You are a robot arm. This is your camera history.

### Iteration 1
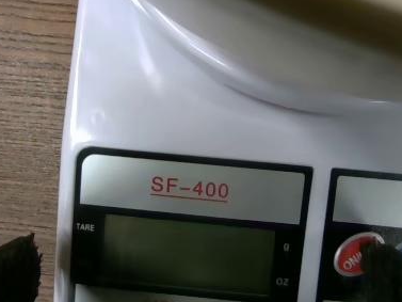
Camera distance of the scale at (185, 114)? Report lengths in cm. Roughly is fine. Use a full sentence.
The z-distance from the camera to the scale at (185, 114) is 10 cm.

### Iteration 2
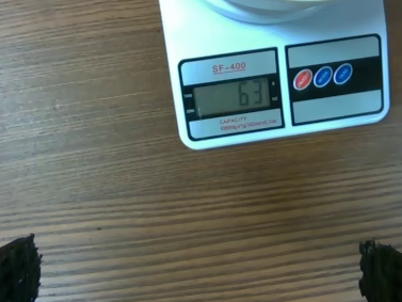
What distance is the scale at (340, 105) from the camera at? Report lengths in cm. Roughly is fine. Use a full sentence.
The scale at (340, 105) sits 24 cm from the camera.
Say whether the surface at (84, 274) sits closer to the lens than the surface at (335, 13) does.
no

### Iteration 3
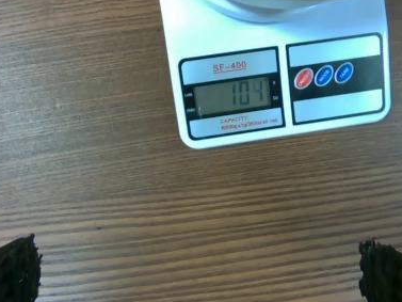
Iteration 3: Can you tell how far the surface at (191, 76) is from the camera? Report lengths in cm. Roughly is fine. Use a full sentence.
The distance from the camera to the surface at (191, 76) is 23 cm.
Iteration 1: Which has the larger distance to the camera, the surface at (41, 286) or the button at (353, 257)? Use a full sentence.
Of the surface at (41, 286) and the button at (353, 257), the one sitting further away is the surface at (41, 286).
